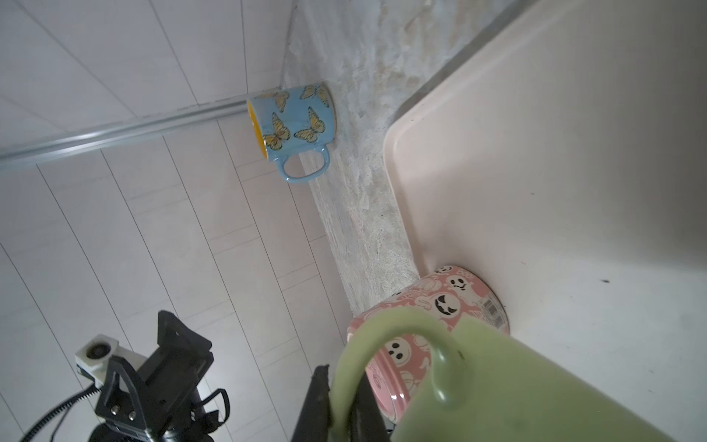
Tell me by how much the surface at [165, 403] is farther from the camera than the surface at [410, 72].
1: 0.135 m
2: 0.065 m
2
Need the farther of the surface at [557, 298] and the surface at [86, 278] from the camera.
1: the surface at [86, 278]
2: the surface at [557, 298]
1
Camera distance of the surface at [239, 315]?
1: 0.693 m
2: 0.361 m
1
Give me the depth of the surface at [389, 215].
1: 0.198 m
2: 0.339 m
2
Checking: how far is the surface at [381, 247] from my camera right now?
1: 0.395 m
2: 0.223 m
1
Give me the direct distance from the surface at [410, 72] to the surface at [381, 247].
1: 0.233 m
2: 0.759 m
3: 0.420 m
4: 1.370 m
1
